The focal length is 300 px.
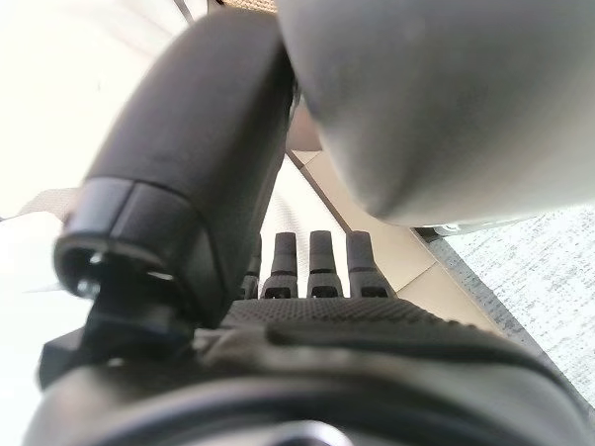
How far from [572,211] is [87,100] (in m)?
0.786

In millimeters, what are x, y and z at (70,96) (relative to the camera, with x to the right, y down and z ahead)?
(-306, -171, 383)

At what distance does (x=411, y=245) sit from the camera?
0.407m

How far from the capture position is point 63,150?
36.3 cm

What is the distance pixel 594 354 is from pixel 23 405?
31.30 inches

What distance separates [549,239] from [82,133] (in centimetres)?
75.7

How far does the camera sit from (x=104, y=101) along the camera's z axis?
1.280 ft

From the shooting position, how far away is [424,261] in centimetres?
39.8

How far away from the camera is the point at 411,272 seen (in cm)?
39.6

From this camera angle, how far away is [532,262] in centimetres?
56.3

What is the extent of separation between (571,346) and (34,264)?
31.14 inches

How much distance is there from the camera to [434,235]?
608 millimetres

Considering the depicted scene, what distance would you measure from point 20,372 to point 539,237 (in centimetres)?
74.5

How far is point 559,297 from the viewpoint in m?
0.550

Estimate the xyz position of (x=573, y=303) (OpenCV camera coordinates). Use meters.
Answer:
(0.473, 0.138, 0.544)

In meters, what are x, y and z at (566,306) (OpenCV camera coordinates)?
(0.463, 0.144, 0.546)

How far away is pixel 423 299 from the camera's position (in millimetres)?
385
